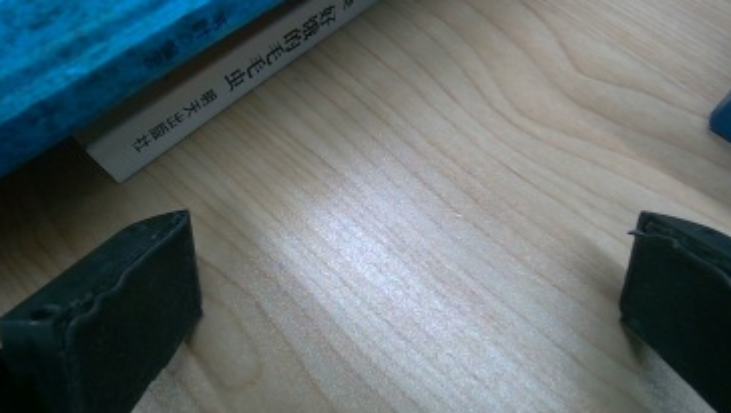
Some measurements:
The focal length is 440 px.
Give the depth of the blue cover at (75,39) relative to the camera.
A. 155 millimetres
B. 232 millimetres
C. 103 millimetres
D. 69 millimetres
D. 69 millimetres
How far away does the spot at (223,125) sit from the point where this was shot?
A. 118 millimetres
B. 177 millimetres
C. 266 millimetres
A. 118 millimetres
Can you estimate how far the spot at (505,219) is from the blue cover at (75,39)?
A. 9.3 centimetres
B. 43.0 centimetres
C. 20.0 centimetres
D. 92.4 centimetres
A. 9.3 centimetres
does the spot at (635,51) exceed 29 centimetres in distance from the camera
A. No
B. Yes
A. No
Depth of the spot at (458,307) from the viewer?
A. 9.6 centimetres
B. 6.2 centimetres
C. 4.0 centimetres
A. 9.6 centimetres
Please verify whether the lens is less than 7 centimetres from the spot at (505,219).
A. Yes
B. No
B. No
